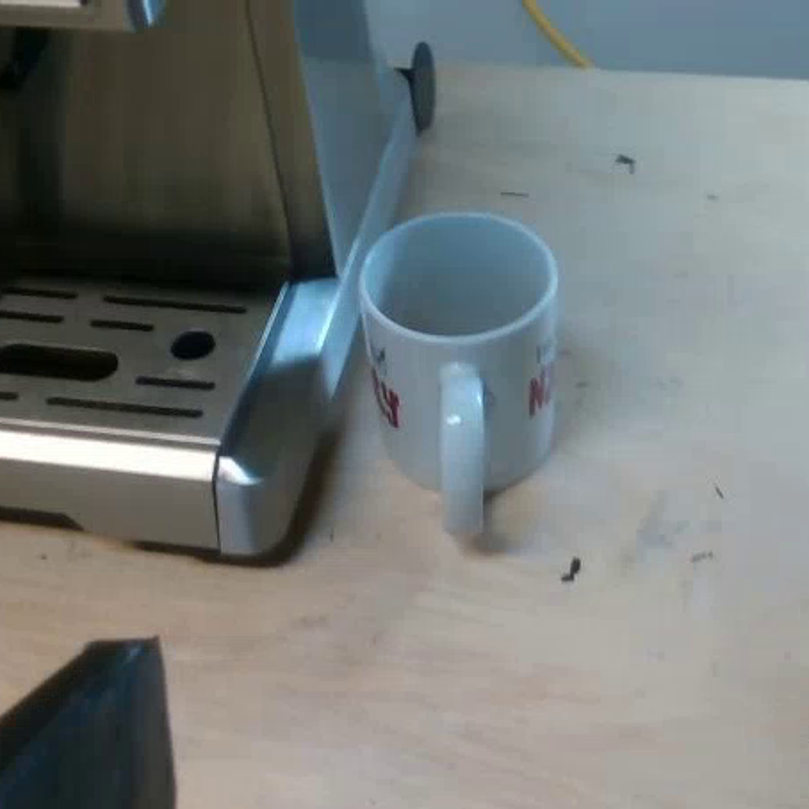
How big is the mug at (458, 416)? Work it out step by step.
Actual size ≈ 13.9 cm
Edges: (458, 212), (458, 533)
Size in the image = 533 - 212 = 321 px
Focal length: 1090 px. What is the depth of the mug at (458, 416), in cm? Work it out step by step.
Depth = focal length * actual size / size in the image = 1090 * 13.9 / 321 = 47.2 cm
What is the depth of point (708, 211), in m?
0.618
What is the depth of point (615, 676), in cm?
42.6
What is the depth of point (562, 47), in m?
1.170
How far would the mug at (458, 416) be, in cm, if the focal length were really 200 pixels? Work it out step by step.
Depth = focal length * actual size / size in the image = 200 * 13.9 / 321 = 8.7 cm
